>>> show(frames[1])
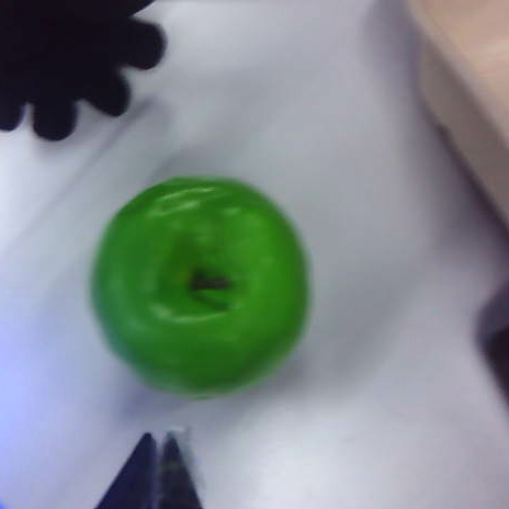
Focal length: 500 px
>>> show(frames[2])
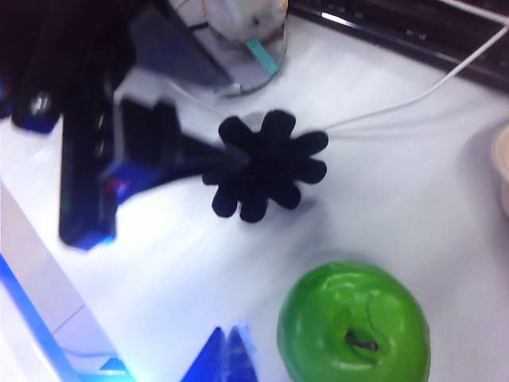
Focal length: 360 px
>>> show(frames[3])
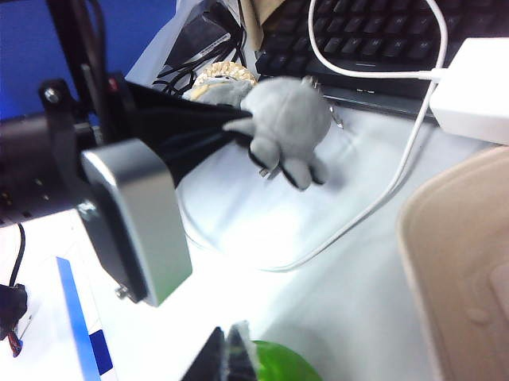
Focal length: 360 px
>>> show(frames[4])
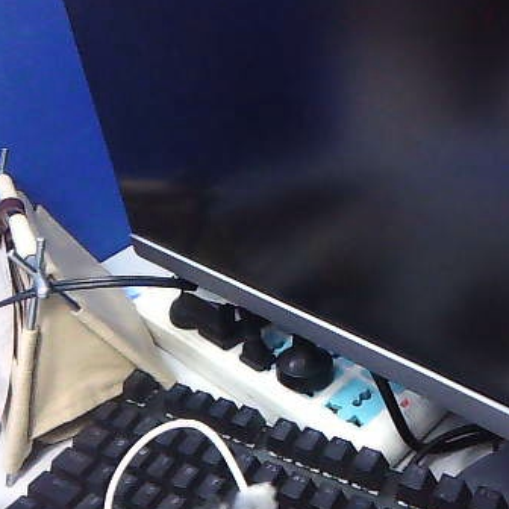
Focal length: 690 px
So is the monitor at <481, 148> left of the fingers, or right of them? Right.
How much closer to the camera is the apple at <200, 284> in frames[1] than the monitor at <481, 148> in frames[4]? 2.2 inches.
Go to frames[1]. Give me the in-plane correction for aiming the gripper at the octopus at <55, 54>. Left: 2.3 inches; up: 1.5 inches.
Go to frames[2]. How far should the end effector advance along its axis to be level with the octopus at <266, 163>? About 6.2 inches.
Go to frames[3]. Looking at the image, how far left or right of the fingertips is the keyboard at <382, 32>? Right: 3.7 inches.
